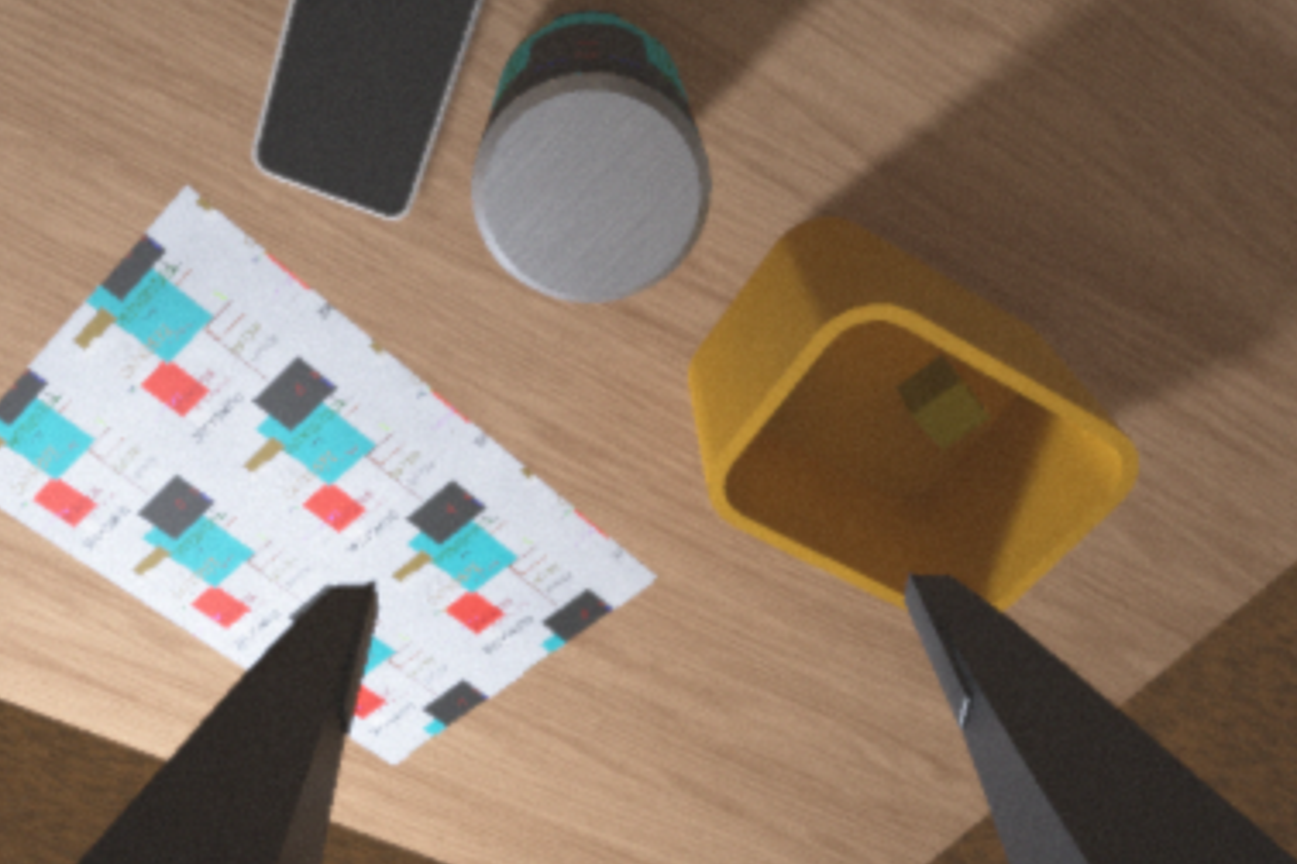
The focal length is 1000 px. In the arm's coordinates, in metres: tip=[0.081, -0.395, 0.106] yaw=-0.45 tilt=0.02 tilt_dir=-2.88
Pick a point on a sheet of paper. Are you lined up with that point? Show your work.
Sheet of paper: pixel (287, 480)
Spot straight below the gripper: (613, 204)
Offset right in the picture ≈ -0.159 m
Offset up in the picture ≈ -0.182 m
Picture right, in the arm's axes = (cos(yaw), sin(yaw)) = (cos(-0.45), sin(-0.45)) = (0.900, -0.435)
Picture up, in the arm's axes = (-sin(yaw), cos(yaw)) = (0.435, 0.900)
Move = offset right × picture right + offset up × picture up = -0.159 × (0.900, -0.435) + (-0.182) × (0.435, 0.900) = (-0.222, -0.095) m
New position = tip + move = (0.081, -0.395) + (-0.222, -0.095) = (-0.141, -0.490) m
Length of the move = √((-0.222)² + (-0.095)²) = 0.241 m
Lined up (within 0.02 m)? 0.241 ≥ 0.02, so no
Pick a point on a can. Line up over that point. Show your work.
Can: pixel (590, 160)
Spot straight below the gripper: (613, 204)
Offset right in the picture ≈ -0.008 m
Offset up in the picture ≈ 0.014 m
Picture right, in the arm's axes = (cos(yaw), sin(yaw)) = (cos(-0.45), sin(-0.45)) = (0.900, -0.435)
Picture up, in the arm's axes = (-sin(yaw), cos(yaw)) = (0.435, 0.900)
Move = offset right × picture right + offset up × picture up = -0.008 × (0.900, -0.435) + 0.014 × (0.435, 0.900) = (-0.001, 0.016) m
New position = tip + move = (0.081, -0.395) + (-0.001, 0.016) = (0.080, -0.379) m
Length of the move = √((-0.001)² + 0.016²) = 0.016 m
Lined up to begin with (within 0.02 m)? 0.016 < 0.02, so yes
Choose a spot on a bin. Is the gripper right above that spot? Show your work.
Bin: pixel (858, 432)
Spot straight below the gripper: (613, 204)
Offset right in the picture ≈ 0.117 m
Offset up in the picture ≈ -0.155 m
Picture right, in the arm's axes = (cos(yaw), sin(yaw)) = (cos(-0.45), sin(-0.45)) = (0.900, -0.435)
Picture up, in the arm's axes = (-sin(yaw), cos(yaw)) = (0.435, 0.900)
Move = offset right × picture right + offset up × picture up = 0.117 × (0.900, -0.435) + (-0.155) × (0.435, 0.900) = (0.038, -0.190) m
New position = tip + move = (0.081, -0.395) + (0.038, -0.190) = (0.119, -0.585) m
Length of the move = √(0.038² + (-0.190)²) = 0.194 m
Lined up (within 0.02 m)? 0.194 ≥ 0.02, so no
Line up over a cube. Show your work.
Cube: pixel (940, 401)
Spot straight below the gripper: (613, 204)
Offset right in the picture ≈ 0.144 m
Offset up in the picture ≈ -0.123 m
Picture right, in the arm's axes = (cos(yaw), sin(yaw)) = (cos(-0.45), sin(-0.45)) = (0.900, -0.435)
Picture up, in the arm's axes = (-sin(yaw), cos(yaw)) = (0.435, 0.900)
Move = offset right × picture right + offset up × picture up = 0.144 × (0.900, -0.435) + (-0.123) × (0.435, 0.900) = (0.076, -0.173) m
New position = tip + move = (0.081, -0.395) + (0.076, -0.173) = (0.157, -0.568) m
Length of the move = √(0.076² + (-0.173)²) = 0.189 m
Lined up to begin with (within 0.02 m)? 0.189 ≥ 0.02, so no
